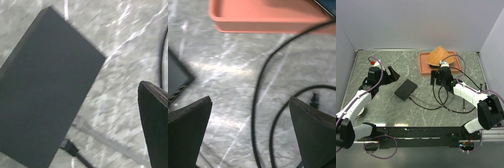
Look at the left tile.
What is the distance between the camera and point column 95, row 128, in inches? 14.6 inches
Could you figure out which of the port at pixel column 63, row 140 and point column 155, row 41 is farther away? point column 155, row 41
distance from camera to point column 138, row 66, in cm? 41.8 centimetres
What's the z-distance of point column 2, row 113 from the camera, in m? 0.274 metres
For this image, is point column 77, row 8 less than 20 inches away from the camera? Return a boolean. true
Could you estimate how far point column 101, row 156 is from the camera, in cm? 37.8 centimetres
